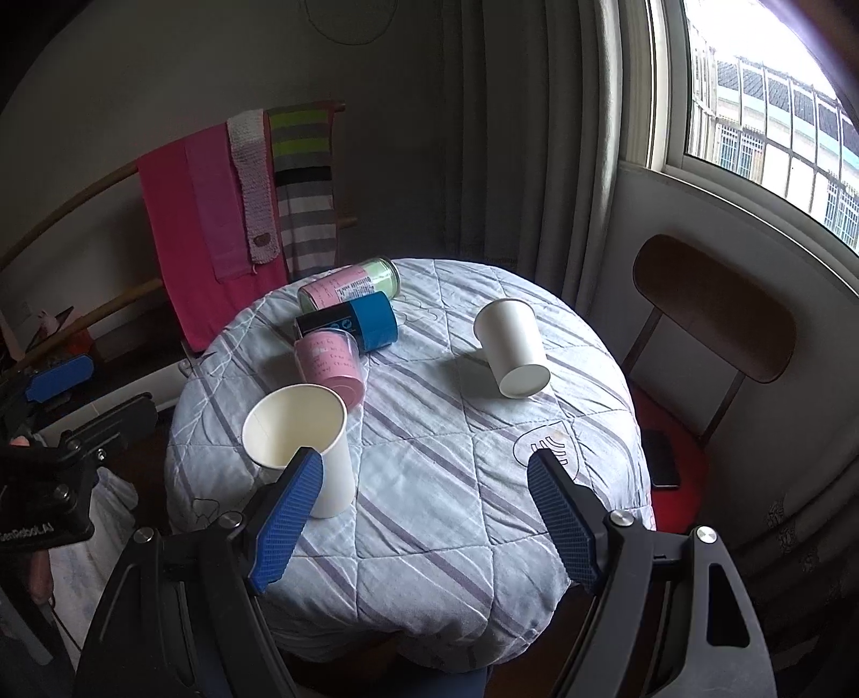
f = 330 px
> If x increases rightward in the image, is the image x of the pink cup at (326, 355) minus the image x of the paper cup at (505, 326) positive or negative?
Negative.
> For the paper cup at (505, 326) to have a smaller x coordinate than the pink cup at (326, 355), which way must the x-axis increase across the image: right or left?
Left.
